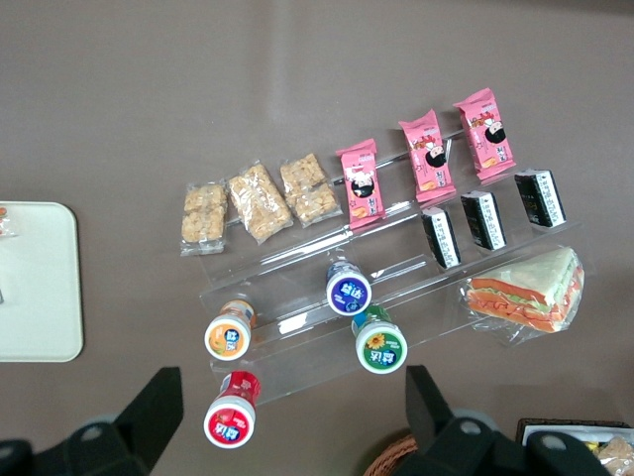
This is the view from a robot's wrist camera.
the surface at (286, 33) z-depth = 587 millimetres
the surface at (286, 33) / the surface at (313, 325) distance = 465 millimetres
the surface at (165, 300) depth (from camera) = 635 millimetres
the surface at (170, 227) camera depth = 620 millimetres
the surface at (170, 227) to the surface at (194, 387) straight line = 278 millimetres
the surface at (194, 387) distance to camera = 655 millimetres
